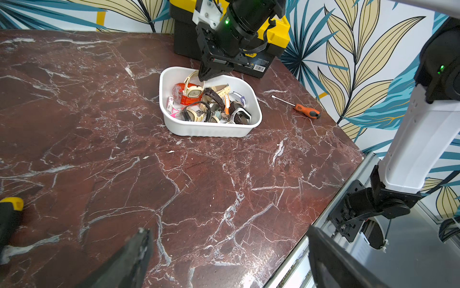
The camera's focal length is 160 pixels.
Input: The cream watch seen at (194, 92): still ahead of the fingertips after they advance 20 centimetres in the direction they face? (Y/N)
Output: Y
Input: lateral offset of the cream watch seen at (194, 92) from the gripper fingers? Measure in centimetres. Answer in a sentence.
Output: With respect to the gripper tips, the lateral displacement of the cream watch seen at (194, 92) is 8.8 centimetres left.
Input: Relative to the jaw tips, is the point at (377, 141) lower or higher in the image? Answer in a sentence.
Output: In the image, the point at (377, 141) appears higher than the jaw tips.
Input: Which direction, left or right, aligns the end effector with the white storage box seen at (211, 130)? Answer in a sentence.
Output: Horizontally, the white storage box seen at (211, 130) is offset from the gripper to the left.
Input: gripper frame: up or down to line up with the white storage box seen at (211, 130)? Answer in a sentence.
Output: To aim directly at the white storage box seen at (211, 130), the end effector must shift, in its own frame, down.
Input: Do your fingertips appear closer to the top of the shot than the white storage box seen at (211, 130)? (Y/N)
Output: N.
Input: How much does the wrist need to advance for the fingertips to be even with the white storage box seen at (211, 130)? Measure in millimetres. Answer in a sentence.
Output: The gripper's remaining advance to be level with the white storage box seen at (211, 130) is 289 millimetres.
